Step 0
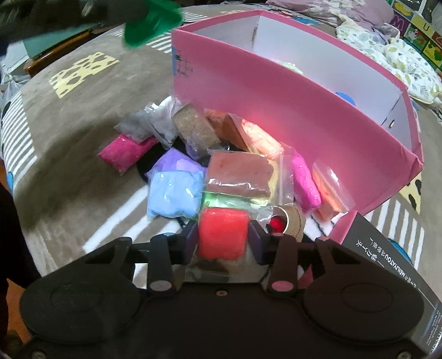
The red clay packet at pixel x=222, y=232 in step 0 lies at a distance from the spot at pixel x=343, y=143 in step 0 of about 12.1 centimetres.
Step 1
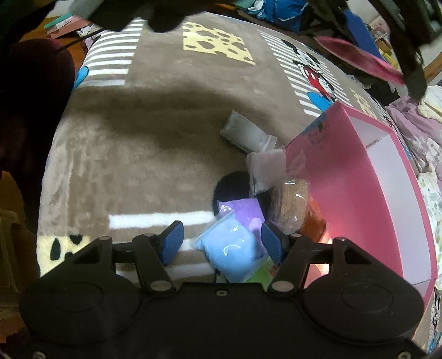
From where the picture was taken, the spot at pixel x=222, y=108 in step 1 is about 25.1 centimetres away.
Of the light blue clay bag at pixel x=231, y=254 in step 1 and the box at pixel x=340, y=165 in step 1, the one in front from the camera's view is the light blue clay bag.
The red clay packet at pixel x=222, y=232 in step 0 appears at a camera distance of 12.8 centimetres.
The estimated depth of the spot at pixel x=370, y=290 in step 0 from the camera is 4.5 centimetres.
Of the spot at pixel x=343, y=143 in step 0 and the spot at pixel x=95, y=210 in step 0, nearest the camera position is the spot at pixel x=343, y=143 in step 0.
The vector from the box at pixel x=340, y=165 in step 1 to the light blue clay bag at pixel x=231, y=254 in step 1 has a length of 13.3 centimetres.
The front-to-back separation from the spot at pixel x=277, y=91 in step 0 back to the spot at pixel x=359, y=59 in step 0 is 6.5 centimetres.
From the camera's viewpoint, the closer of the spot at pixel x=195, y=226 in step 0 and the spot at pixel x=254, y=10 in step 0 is the spot at pixel x=195, y=226 in step 0.
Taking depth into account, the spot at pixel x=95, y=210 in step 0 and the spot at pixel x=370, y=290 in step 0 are 21.9 centimetres apart.
